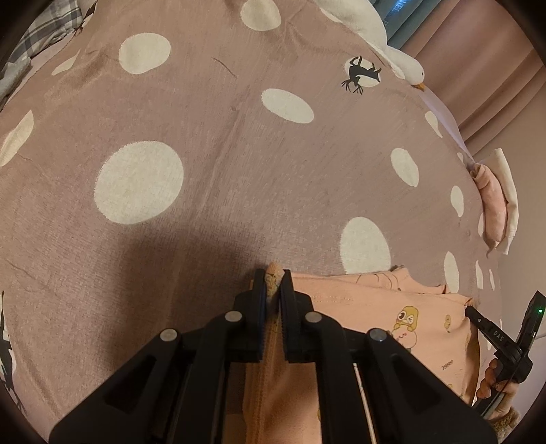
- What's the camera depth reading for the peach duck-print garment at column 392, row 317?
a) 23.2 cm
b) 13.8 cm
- b
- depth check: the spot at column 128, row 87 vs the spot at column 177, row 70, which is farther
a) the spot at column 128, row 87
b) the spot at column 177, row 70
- b
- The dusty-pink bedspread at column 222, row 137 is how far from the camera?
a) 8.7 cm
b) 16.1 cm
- b
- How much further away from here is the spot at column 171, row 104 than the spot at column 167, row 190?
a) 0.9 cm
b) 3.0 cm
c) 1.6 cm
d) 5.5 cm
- b
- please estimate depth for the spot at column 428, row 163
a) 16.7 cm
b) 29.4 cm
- b
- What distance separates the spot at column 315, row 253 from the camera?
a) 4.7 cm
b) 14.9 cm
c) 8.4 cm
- b
